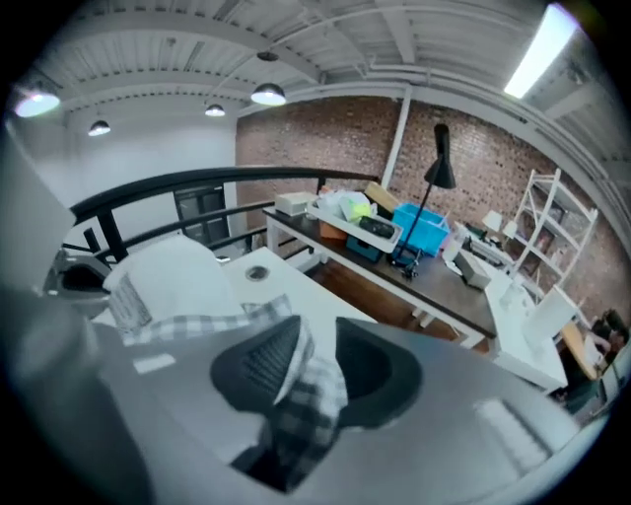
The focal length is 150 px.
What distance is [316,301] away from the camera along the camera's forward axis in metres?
0.35

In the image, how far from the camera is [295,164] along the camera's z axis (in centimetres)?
341.9

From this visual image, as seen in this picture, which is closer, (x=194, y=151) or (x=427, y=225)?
(x=427, y=225)

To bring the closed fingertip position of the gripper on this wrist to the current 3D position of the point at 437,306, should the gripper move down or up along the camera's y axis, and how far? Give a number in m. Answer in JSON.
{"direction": "down", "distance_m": 0.145}

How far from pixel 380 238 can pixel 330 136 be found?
306.5cm

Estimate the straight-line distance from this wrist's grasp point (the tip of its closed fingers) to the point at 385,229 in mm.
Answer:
490

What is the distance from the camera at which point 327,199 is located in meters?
0.58

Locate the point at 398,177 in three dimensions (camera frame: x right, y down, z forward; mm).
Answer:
(1338, -1136, 2138)

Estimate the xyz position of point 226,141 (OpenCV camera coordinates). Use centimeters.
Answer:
(-347.0, -400.6, 447.1)

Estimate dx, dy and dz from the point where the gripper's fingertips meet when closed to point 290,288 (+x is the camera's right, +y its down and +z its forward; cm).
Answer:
(-6.1, 5.4, 25.9)

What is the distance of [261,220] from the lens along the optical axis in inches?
204.66

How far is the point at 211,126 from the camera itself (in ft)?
12.22

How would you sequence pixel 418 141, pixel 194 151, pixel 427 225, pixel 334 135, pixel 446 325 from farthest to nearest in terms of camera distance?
1. pixel 194 151
2. pixel 334 135
3. pixel 418 141
4. pixel 446 325
5. pixel 427 225

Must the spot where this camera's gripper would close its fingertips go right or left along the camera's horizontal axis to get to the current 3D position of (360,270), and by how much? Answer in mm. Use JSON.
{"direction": "right", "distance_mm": 172}

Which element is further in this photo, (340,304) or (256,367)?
(340,304)

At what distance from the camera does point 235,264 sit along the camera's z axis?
0.40 metres

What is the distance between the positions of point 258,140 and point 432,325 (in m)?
5.85

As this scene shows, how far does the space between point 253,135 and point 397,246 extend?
220.71 inches

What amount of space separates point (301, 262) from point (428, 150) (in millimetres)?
2460

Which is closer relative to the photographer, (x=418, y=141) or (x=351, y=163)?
(x=418, y=141)

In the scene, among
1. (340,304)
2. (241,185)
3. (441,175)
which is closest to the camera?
(340,304)

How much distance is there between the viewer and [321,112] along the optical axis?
251.0 cm

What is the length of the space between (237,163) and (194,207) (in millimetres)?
2481

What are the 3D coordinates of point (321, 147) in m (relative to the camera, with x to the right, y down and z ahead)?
(0.101, -2.096, 2.821)

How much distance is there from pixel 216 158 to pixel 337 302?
6.64 metres

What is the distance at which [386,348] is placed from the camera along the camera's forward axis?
0.193 ft

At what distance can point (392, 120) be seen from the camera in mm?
1842
